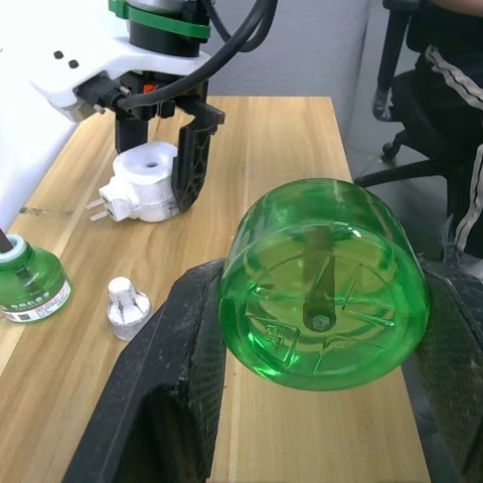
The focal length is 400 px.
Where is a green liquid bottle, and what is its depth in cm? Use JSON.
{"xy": [26, 281], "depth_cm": 23.6}
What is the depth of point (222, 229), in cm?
30.7
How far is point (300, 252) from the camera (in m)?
0.078
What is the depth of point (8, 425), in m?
0.198
